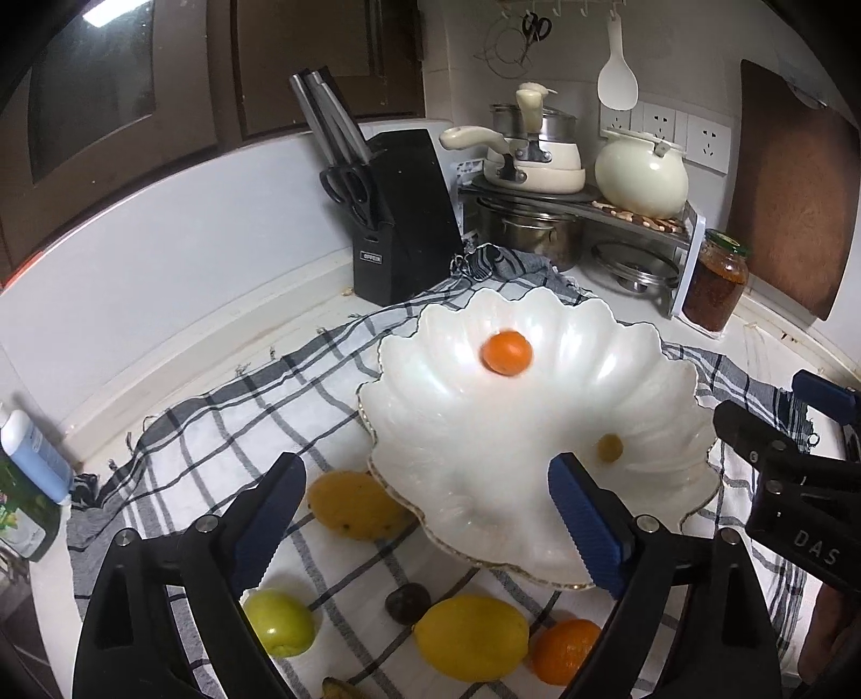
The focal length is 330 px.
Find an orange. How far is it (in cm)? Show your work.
Position in the image: (506, 352)
Edge pixels: (490, 370), (524, 337)
Span in pixels = sqrt((524 - 490)^2 + (370 - 337)^2) = 47 px
Actual span: about 4.5 cm
Distance from the camera = focal length * actual span / span in pixels = 330 * 4.5 / 47 = 31.6 cm
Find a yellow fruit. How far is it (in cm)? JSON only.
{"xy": [471, 636], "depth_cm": 12.3}
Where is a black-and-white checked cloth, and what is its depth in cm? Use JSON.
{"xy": [207, 447], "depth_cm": 27.5}
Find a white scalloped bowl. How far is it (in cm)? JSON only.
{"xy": [467, 440], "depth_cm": 27.0}
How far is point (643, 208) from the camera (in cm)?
37.1
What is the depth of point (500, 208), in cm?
47.8
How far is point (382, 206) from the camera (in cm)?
35.4
